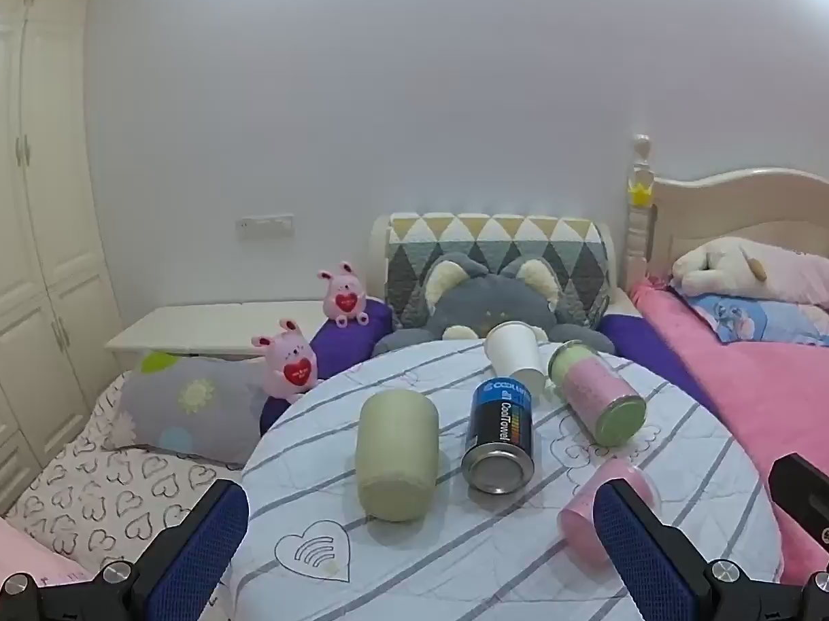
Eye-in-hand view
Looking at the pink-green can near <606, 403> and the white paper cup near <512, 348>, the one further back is the white paper cup.
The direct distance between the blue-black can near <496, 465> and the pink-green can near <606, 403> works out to 135 millimetres.
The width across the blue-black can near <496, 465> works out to 58 millimetres.
